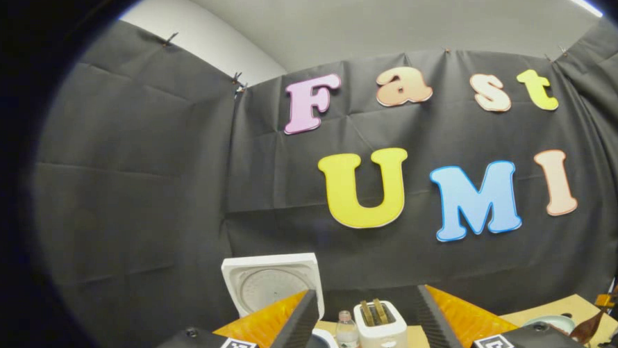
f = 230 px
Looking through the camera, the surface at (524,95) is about 23.7 inches away.
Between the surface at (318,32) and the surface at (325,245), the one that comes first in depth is the surface at (325,245).
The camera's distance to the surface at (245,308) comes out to 20.2 inches.
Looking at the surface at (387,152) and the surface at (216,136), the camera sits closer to the surface at (387,152).
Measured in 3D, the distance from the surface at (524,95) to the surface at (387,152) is 30.9 inches.
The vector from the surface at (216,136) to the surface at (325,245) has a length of 34.4 inches.
